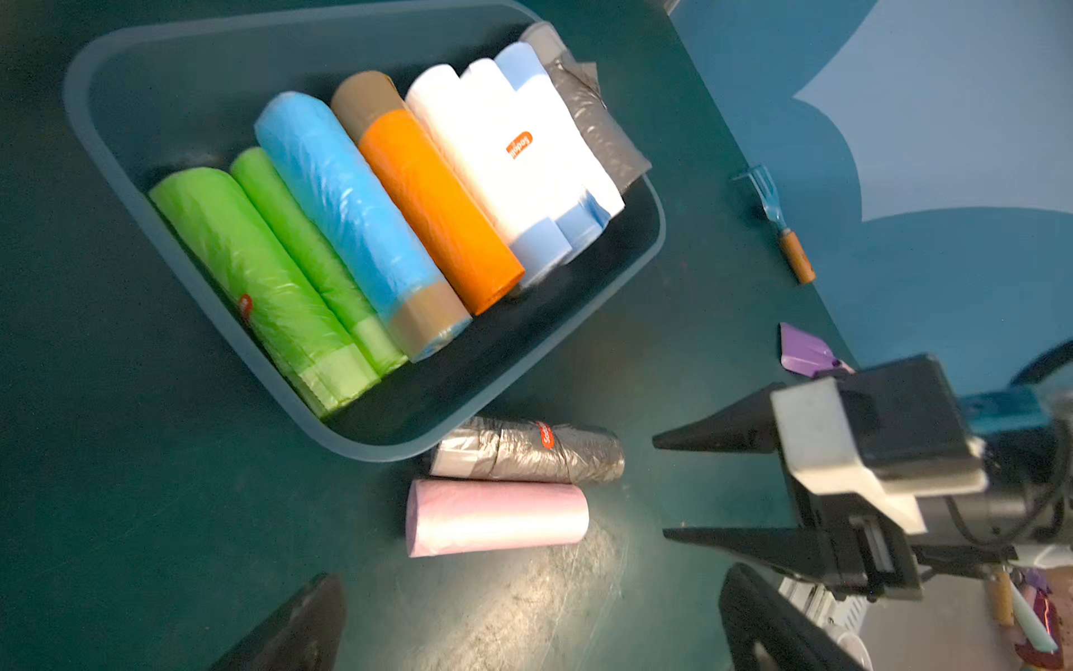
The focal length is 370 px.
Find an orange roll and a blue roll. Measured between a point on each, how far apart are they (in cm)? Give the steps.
Orange roll: at (471, 255), depth ≈ 23.3 cm
Blue roll: at (318, 161), depth ≈ 20.3 cm
Gap in the image plane ≈ 8.8 cm
Depth gap = 23.3 - 20.3 = 3.0 cm
Total distance = √(gap in the image plane² + depth gap²) = √(8.8² + 3.0²) = 9.3 cm
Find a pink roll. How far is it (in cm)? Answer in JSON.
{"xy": [464, 515], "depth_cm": 23.9}
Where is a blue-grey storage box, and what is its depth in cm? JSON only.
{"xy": [169, 89], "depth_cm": 20.0}
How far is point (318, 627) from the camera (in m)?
0.08
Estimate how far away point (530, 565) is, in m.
0.29
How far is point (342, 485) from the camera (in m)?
0.24
